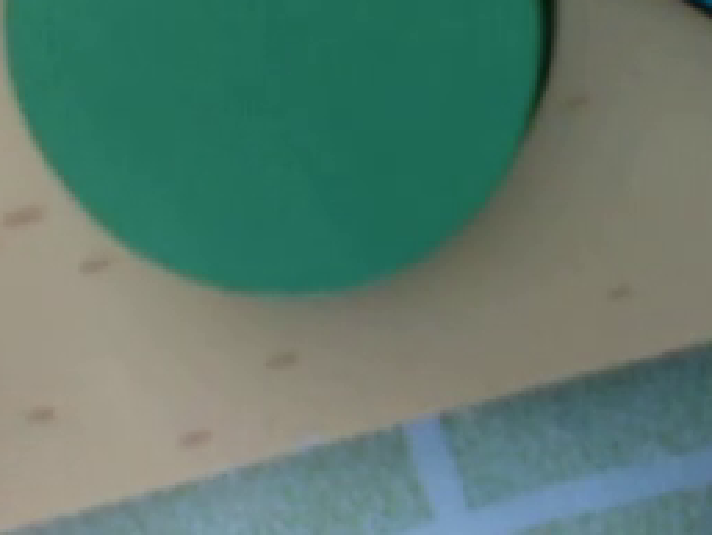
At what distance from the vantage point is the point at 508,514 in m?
0.128

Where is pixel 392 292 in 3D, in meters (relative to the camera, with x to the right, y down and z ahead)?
(0.002, 0.002, 0.118)

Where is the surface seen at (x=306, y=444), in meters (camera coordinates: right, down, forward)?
(-0.003, 0.013, 0.122)

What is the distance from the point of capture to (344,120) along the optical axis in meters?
0.109

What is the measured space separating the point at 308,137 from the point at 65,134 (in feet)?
0.052

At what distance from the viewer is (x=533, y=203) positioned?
115 mm

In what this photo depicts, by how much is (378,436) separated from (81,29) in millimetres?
39

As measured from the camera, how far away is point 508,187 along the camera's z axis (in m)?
0.115

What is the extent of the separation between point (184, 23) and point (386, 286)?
0.023 meters

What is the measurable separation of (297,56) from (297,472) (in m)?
0.036

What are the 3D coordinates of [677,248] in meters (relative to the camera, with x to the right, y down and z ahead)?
(0.022, -0.001, 0.114)

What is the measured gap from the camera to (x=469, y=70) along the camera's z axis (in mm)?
107

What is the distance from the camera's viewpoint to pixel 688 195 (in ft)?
0.372

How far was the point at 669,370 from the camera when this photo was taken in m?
0.124

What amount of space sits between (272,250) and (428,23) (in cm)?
1.8

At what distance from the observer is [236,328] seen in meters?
0.120

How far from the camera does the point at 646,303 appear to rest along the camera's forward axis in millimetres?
116
